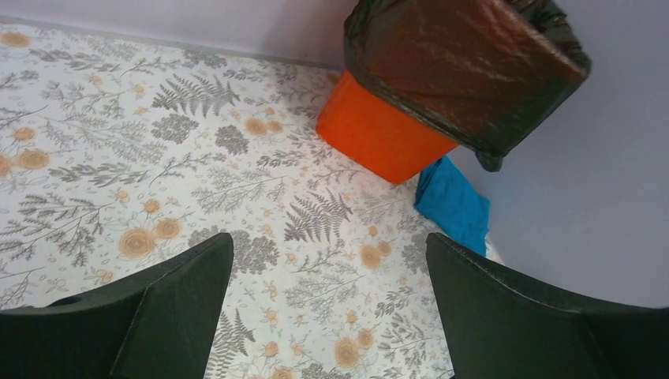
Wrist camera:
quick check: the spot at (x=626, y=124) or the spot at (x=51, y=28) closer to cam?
the spot at (x=51, y=28)

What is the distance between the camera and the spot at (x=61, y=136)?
44.3 centimetres

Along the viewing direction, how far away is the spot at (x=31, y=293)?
35.3 centimetres

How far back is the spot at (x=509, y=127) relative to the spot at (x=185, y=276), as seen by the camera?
43.5 centimetres

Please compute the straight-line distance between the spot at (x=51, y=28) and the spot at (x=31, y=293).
40.6 centimetres

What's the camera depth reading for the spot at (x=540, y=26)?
58.9 centimetres

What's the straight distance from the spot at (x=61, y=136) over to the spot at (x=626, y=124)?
95.8 centimetres

